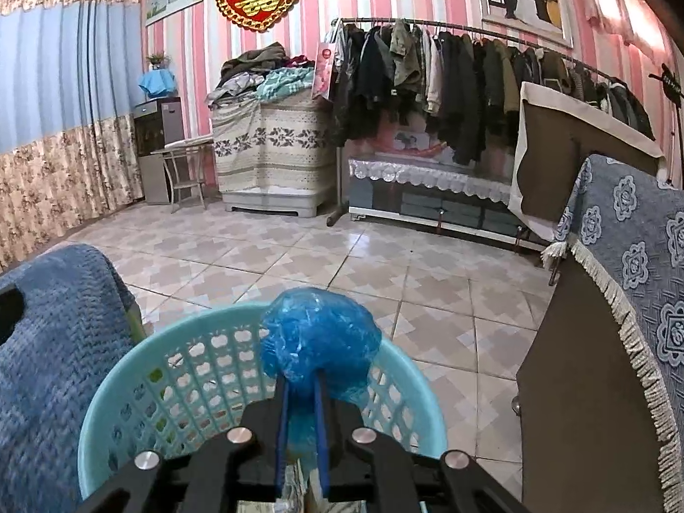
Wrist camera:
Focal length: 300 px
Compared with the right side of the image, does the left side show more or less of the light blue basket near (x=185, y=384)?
more
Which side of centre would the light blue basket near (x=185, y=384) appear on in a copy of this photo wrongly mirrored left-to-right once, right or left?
right
